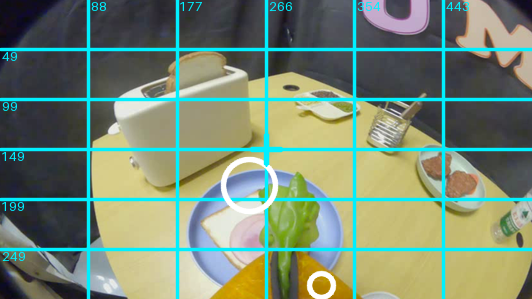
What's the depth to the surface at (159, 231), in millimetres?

274

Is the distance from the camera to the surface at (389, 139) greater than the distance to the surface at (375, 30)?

No.

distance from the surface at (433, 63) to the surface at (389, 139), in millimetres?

443

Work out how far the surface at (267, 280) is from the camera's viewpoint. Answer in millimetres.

91

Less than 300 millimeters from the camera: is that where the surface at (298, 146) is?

No.

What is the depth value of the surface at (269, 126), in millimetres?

493

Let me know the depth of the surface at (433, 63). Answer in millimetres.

475

